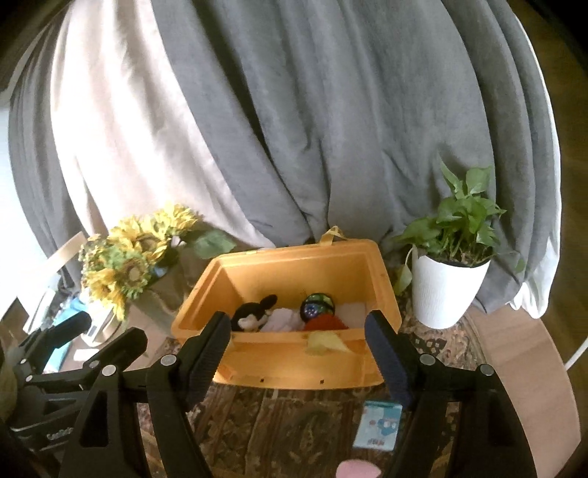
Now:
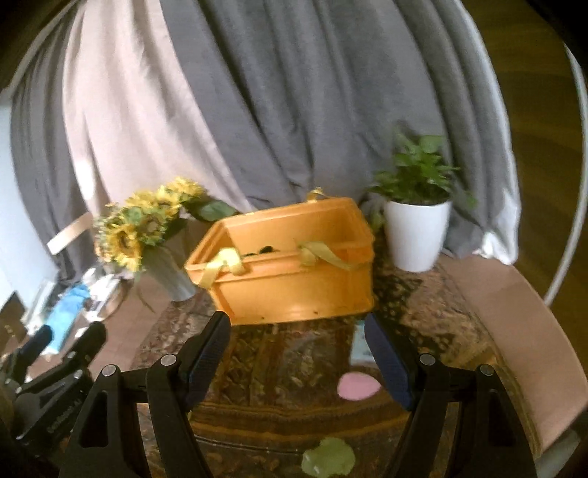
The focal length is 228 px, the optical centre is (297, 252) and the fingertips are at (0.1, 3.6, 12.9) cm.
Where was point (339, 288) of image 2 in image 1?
[350, 357]
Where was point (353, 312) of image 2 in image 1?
[363, 385]
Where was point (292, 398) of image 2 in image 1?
[288, 473]
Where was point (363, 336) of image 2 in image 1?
[371, 422]
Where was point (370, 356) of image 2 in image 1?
[375, 446]
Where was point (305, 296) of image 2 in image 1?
[311, 362]
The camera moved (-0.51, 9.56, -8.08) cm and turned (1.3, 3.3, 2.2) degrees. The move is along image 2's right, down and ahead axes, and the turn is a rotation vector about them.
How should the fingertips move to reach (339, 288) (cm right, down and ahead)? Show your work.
Match in image 1: (350, 357)
Lens distortion: too large to triangulate
Depth ≈ 35.4 cm
Right of the camera ≈ 6.7 cm
Down from the camera ≈ 5.7 cm
Offset = (right, down, depth) - fingertips = (6.7, 5.7, 35.4) - (0.1, 3.6, 12.9) = (6.6, 2.1, 22.5) cm
Would closing now pinch that exact spot? no
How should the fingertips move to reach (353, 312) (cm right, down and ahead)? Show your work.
Match in image 1: (363, 385)
Lens distortion: too large to triangulate
Depth ≈ 36.3 cm
Right of the camera ≈ 9.4 cm
Down from the camera ≈ 10.1 cm
Offset = (right, down, depth) - fingertips = (9.4, 10.1, 36.3) - (0.1, 3.6, 12.9) = (9.3, 6.5, 23.4) cm
Would closing now pinch that exact spot? no
